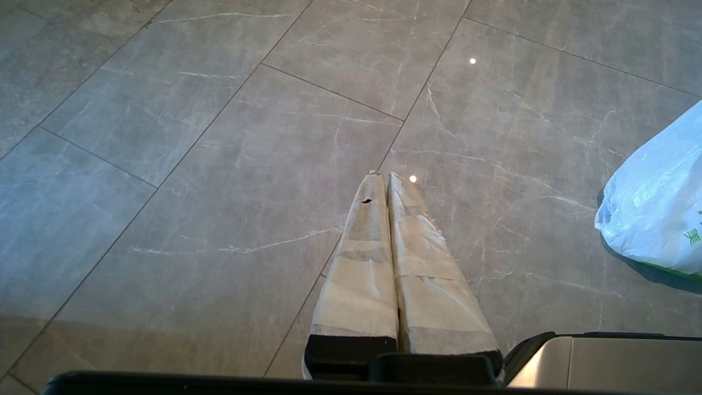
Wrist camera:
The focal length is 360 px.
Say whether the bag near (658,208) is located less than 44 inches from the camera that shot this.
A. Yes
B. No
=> A. Yes
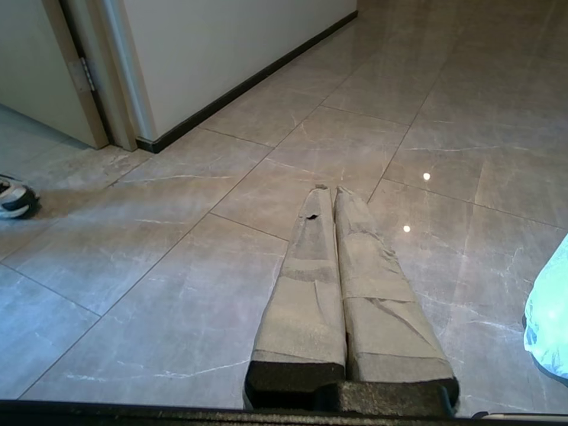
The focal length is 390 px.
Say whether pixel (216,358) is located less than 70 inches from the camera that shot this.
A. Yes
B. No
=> A. Yes
